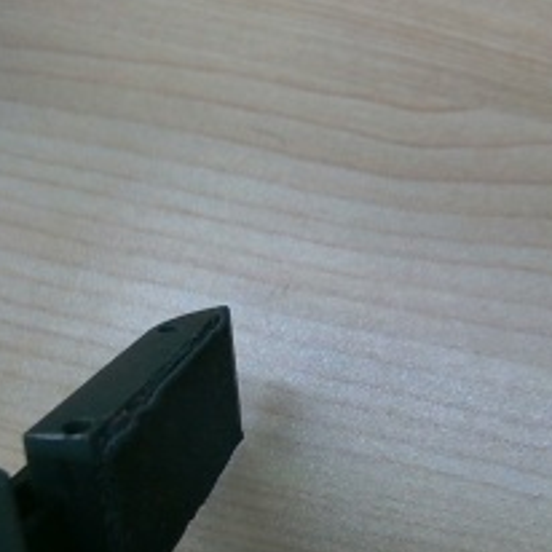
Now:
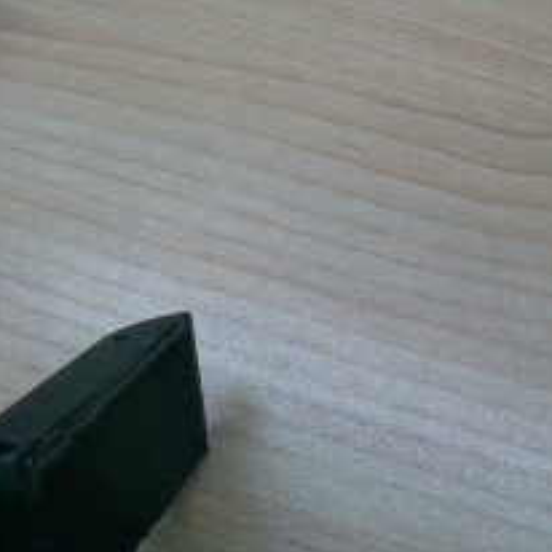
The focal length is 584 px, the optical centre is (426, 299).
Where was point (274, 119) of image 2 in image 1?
[192, 111]
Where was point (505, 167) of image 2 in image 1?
[413, 143]
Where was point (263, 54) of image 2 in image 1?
[177, 47]
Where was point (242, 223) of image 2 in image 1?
[168, 217]
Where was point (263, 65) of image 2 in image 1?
[178, 58]
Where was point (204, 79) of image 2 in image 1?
[121, 75]
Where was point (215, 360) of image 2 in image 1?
hidden
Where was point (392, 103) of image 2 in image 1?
[304, 87]
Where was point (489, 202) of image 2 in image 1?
[399, 178]
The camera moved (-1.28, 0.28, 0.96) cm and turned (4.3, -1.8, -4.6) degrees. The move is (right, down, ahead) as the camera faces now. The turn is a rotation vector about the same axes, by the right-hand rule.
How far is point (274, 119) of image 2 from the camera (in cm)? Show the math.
Match in image 1: (192, 111)
Lens distortion: small
Without the rotation = (192, 111) rotated by (-4.3, 1.8, 4.6) degrees = (231, 143)
Parallax in x = 231 - 274 = -43 px
Pixels from centre = 231 - 426 = -195 px
Depth = (focal length * move right - pixels from centre * move ahead) / parallax = (584 * (-1.28) - (-195) * 0.96) / (-43) = (-747.52 - (-187.2)) / (-43) = -560.32 / (-43) = 13.0 cm
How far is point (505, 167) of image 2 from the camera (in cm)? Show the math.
Match in image 1: (413, 143)
Lens distortion: small
Without the rotation = (413, 143) rotated by (-4.3, 1.8, 4.6) degrees = (442, 189)
Parallax in x = 442 - 505 = -63 px
Pixels from centre = 442 - 426 = 16 px
Depth = (focal length * move right - pixels from centre * move ahead) / parallax = (584 * (-1.28) - 16 * 0.96) / (-63) = (-747.52 - 15.36) / (-63) = -762.88 / (-63) = 12.1 cm
